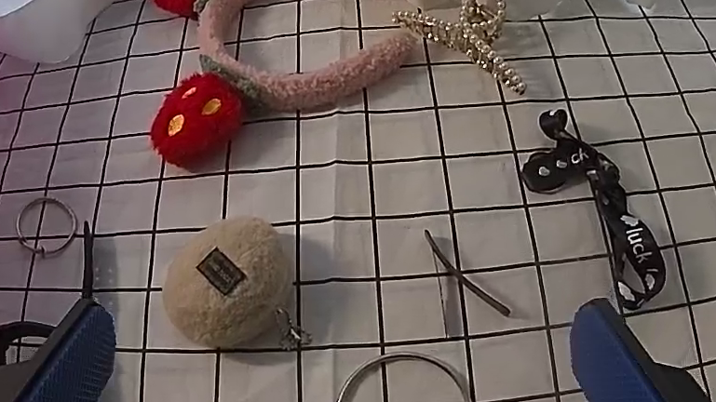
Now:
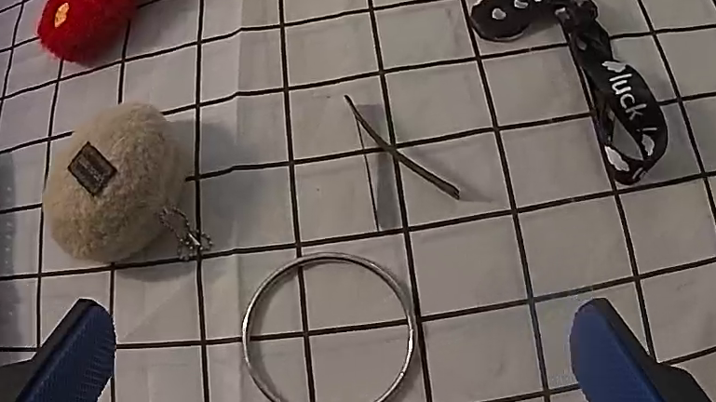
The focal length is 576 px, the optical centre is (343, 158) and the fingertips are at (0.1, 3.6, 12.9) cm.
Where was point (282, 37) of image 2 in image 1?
[370, 172]
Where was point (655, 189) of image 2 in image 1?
[652, 314]
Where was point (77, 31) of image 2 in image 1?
[191, 142]
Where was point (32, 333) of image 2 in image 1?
[133, 400]
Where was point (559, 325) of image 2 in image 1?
out of view
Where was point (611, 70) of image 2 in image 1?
[627, 223]
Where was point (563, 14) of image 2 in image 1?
[593, 175]
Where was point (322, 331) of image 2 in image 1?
out of view
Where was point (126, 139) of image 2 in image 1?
[253, 250]
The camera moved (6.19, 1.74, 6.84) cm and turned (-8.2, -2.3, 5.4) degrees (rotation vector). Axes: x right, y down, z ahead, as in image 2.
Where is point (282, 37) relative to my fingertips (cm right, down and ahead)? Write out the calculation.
Same point in image 1: (370, 172)
Lens distortion: small
With the camera's turn undone = (370, 172) rotated by (8.2, 2.3, -5.4) degrees = (391, 86)
Parallax in x = 391 - 282 = 109 px
Pixels from centre = 391 - 343 = 48 px
Depth = (focal length * move right - pixels from centre * move ahead) / parallax = (576 * 6.19 - 48 * 6.84) / 109 = (3565.44 - 328.32) / 109 = 3237.12 / 109 = 29.7 cm
Right of the camera ~ -3.2 cm
Down from the camera ~ -6.4 cm
From the fingertips = (right, down, depth) - fingertips = (-3.2, -6.4, 29.7) - (0.1, 3.6, 12.9) = (-3.3, -10.0, 16.8) cm
If I closed now, would that point be between the fingertips? no
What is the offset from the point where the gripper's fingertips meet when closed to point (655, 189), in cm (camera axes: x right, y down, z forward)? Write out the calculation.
Same point in image 1: (652, 314)
Lens distortion: too large to triangulate
Estimated depth ~ 22.9 cm
Right of the camera ~ 13.9 cm
Down from the camera ~ 1.4 cm
From the fingertips = (right, down, depth) - fingertips = (13.9, 1.4, 22.9) - (0.1, 3.6, 12.9) = (13.8, -2.2, 10.0) cm
If I closed now, would that point be between the fingertips? no
